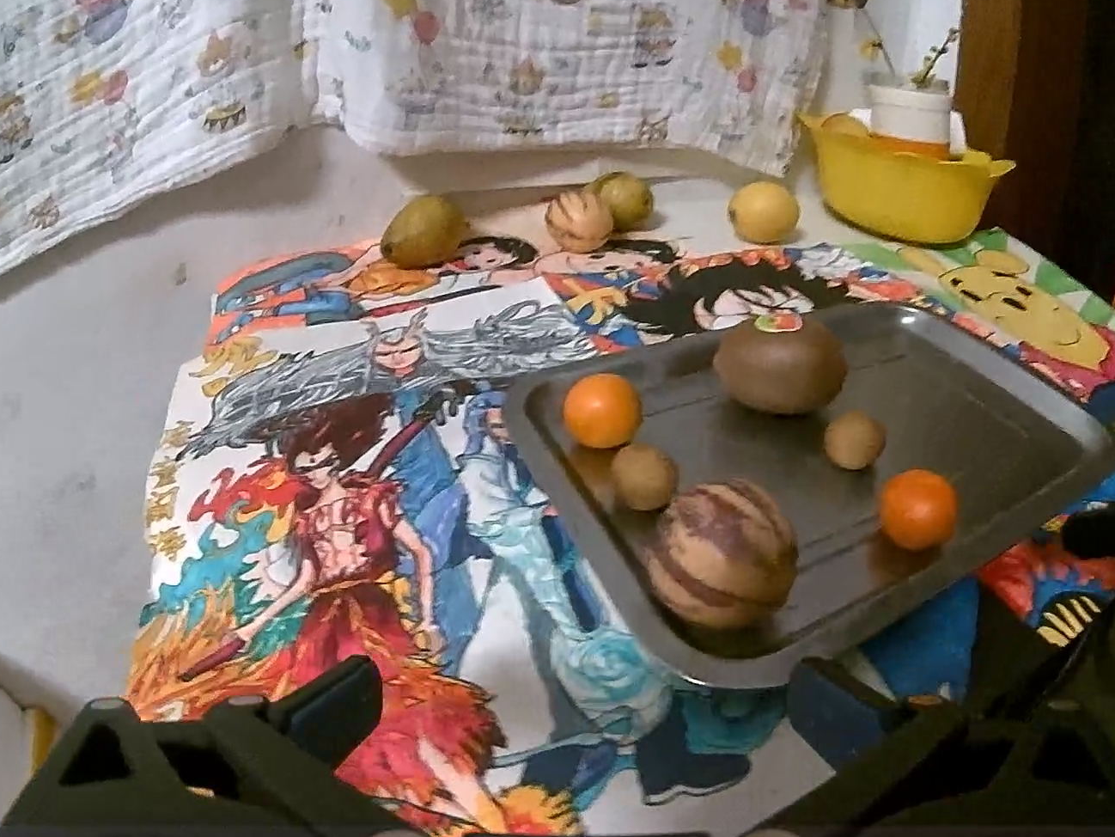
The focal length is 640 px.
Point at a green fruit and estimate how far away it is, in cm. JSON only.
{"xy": [429, 227], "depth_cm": 44.3}
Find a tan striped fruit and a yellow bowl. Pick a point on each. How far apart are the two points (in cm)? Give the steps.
Tan striped fruit: pixel (724, 557), depth ≈ 18.6 cm
Yellow bowl: pixel (901, 196), depth ≈ 47.2 cm
Gap across the image ≈ 38.1 cm
Depth gap = 47.2 − 18.6 = 28.6 cm
Straight-line distance = √(gap across the image² + depth gap²) = √(38.1² + 28.6²) = 47.6 cm
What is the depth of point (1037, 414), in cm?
30.7
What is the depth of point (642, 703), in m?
0.20
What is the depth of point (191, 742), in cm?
7.8
